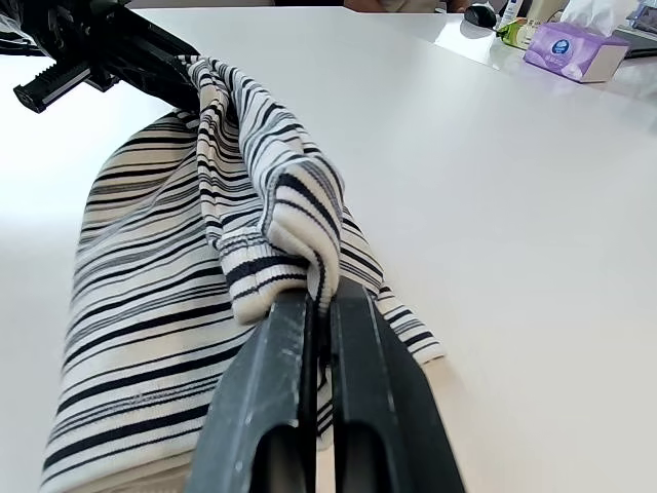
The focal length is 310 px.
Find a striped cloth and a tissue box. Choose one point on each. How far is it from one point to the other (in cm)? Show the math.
Striped cloth: at (216, 213), depth ≈ 13.4 cm
Tissue box: at (565, 48), depth ≈ 52.9 cm
Offset in the image plane ≈ 57.7 cm
Depth offset = 52.9 - 13.4 = 39.5 cm
Straight-line distance = sqrt(offset in the image plane^2 + depth offset^2) = sqrt(57.7^2 + 39.5^2) = 69.9 cm
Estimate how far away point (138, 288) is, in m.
0.148
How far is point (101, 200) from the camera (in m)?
0.191
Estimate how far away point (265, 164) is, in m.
0.107
